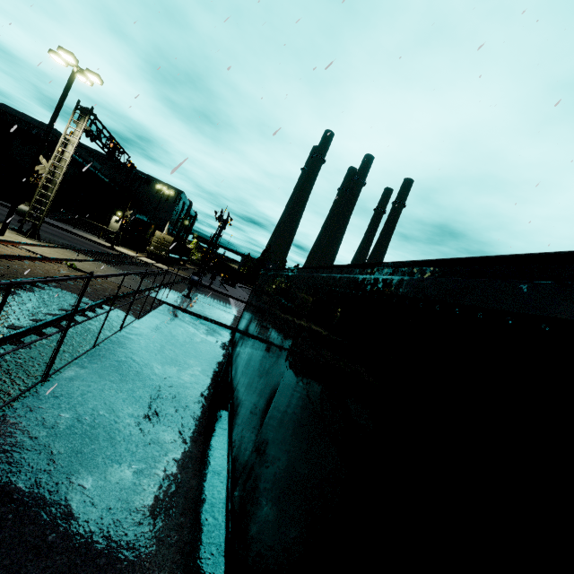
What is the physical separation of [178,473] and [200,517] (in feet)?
3.02

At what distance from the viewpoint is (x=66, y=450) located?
13.6ft

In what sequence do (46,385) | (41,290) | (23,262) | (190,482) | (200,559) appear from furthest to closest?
(23,262)
(41,290)
(46,385)
(190,482)
(200,559)

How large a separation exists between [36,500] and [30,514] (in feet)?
0.54

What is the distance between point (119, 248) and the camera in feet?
121

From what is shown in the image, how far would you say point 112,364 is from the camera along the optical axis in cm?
699

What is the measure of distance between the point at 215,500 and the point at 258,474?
286 centimetres

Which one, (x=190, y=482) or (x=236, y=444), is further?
(x=190, y=482)

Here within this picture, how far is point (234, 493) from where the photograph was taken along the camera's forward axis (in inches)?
120

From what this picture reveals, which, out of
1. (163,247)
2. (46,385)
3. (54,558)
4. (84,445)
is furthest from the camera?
(163,247)

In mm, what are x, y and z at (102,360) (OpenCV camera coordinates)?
(-4470, 1795, 6961)

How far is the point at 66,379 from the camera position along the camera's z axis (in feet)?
18.5

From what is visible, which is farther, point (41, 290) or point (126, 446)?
point (41, 290)

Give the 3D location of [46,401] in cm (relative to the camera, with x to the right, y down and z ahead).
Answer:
(-405, 192, 482)

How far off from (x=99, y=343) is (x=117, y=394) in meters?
2.17

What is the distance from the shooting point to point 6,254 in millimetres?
11273

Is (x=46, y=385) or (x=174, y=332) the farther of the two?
(x=174, y=332)

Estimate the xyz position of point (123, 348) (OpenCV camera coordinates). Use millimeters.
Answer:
(-4652, 1746, 8156)

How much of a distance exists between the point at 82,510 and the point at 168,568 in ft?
4.25

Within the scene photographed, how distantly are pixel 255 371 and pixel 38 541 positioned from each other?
2.94 meters

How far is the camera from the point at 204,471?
5.24m

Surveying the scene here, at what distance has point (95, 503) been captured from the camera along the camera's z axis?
381cm

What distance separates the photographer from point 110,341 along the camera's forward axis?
828 centimetres
